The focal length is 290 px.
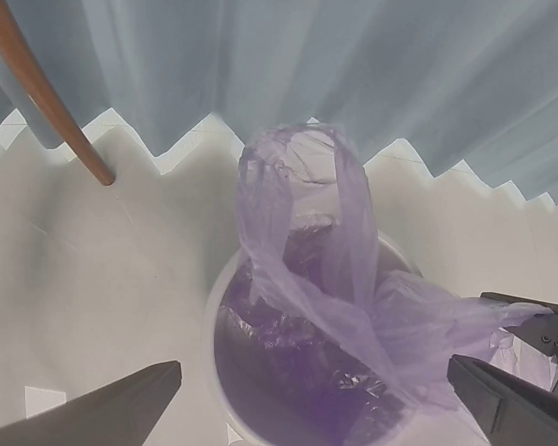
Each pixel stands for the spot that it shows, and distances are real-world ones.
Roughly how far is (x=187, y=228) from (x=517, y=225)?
830 millimetres

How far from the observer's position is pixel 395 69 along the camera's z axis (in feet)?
1.169

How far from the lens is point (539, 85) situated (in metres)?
0.302

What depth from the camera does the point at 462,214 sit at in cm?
60.0

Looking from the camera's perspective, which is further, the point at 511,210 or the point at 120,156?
the point at 511,210

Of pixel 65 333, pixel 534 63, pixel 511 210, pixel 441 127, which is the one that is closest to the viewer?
pixel 534 63

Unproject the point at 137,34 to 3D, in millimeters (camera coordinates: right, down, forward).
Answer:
(-156, -199, 257)

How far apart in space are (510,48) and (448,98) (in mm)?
135

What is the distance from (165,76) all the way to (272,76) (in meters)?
0.142

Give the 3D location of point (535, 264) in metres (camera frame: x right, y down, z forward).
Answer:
(0.714, 0.119, 0.607)

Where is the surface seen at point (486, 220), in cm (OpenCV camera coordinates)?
(52.4, -0.6, 61.2)

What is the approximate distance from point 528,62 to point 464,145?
204 mm

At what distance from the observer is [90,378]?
1.204ft

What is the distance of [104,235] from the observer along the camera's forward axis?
442 millimetres

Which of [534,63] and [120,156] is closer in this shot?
[534,63]

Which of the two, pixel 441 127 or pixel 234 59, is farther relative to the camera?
pixel 441 127

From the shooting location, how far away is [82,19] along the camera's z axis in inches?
11.11

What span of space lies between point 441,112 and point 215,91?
40.4 cm

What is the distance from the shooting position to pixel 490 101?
379 millimetres

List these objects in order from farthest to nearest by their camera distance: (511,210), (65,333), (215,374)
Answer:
(511,210)
(65,333)
(215,374)

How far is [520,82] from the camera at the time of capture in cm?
32.1

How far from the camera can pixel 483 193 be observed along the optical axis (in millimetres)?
638

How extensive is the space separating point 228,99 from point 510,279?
2.489 feet
